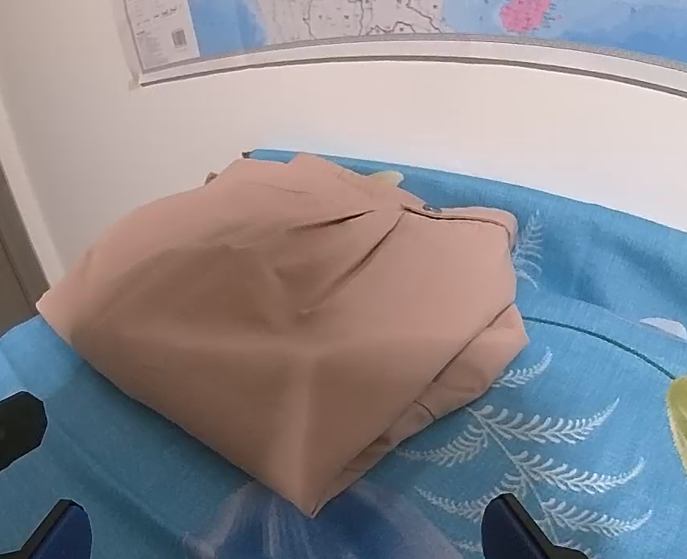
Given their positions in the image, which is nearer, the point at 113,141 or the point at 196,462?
the point at 196,462

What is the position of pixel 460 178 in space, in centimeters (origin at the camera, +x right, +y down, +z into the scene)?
(9.1, -8.0, 37.4)

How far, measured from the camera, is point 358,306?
9.69 inches

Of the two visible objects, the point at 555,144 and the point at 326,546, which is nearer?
the point at 326,546

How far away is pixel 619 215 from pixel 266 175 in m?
0.287

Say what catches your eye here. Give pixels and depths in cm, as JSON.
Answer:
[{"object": "tan folded garment", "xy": [283, 324], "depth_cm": 25.4}]

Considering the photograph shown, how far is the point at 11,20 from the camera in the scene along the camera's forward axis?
2.438 ft

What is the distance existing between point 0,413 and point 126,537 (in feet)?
0.300

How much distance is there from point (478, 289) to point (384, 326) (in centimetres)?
6.4

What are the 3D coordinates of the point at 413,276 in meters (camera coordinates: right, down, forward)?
(0.038, -0.002, 0.268)

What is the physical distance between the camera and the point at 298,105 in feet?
1.481

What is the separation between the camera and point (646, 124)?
0.268 meters

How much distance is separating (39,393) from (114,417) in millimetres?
69

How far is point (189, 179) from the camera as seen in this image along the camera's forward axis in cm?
62.5

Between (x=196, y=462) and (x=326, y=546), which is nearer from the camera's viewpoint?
(x=326, y=546)

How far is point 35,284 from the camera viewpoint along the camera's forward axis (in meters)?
1.110

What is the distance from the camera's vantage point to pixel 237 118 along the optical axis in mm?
513

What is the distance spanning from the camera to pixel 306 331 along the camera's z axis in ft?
0.776
